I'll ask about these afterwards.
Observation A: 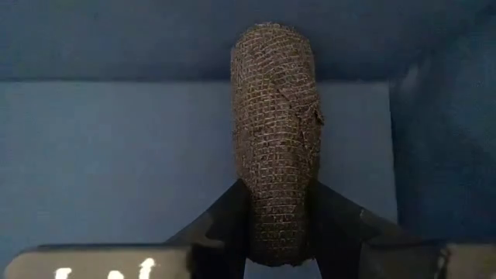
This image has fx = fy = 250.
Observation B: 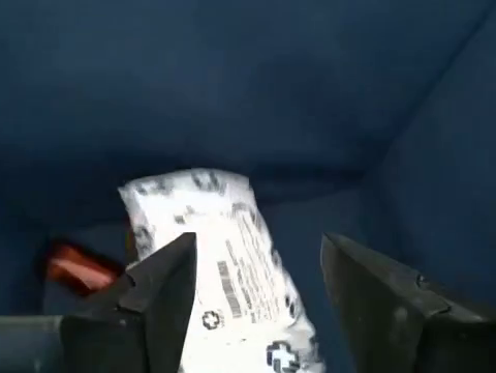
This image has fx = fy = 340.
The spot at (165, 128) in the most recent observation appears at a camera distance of 20.4 centimetres.
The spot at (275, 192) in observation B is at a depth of 29.8 centimetres.
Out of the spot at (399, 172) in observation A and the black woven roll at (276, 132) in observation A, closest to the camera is the black woven roll at (276, 132) in observation A.
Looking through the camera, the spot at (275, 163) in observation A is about 9.2 centimetres away.
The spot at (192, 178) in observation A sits 15.3 centimetres from the camera.
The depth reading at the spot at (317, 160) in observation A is 10.0 centimetres.
